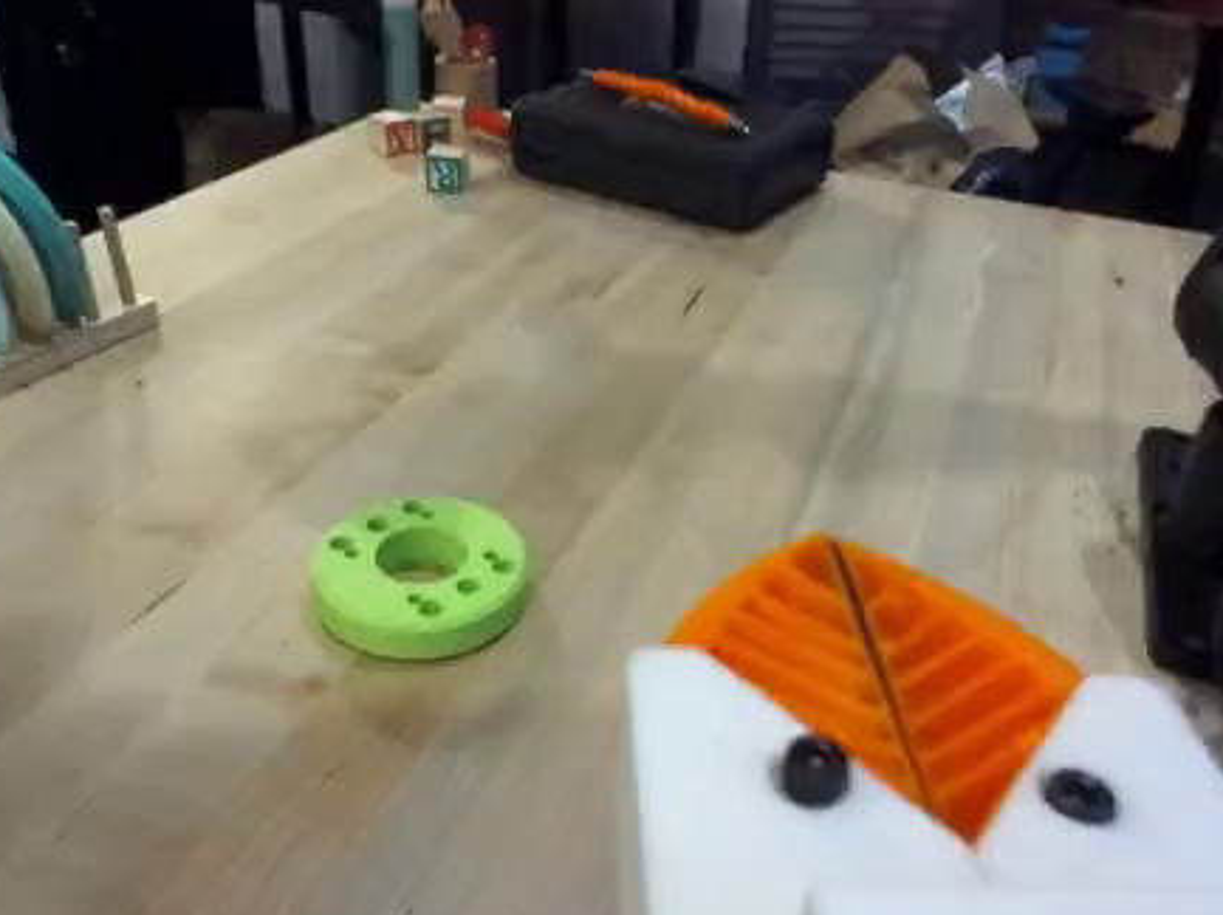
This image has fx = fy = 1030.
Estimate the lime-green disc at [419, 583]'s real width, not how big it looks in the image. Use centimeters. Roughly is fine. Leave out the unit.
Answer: 8
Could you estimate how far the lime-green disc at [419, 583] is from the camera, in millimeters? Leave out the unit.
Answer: 430
